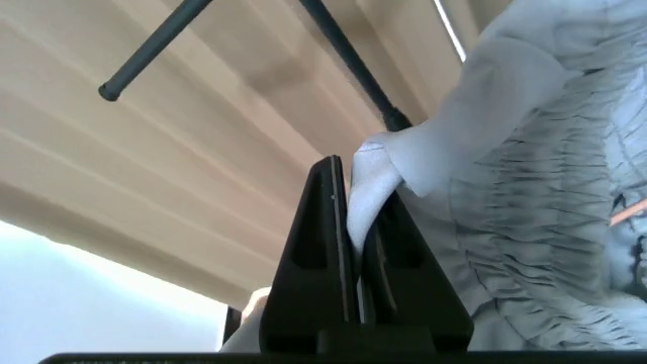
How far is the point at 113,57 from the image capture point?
56.5cm

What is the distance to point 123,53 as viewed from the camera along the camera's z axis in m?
0.558

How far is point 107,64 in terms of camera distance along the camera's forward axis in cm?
57.4

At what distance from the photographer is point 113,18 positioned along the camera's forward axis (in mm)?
513

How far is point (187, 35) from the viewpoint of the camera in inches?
21.33

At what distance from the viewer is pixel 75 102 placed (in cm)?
62.8

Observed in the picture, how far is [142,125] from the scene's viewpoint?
0.672 m

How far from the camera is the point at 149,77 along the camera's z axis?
0.592 meters

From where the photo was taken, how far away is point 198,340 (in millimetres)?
1380
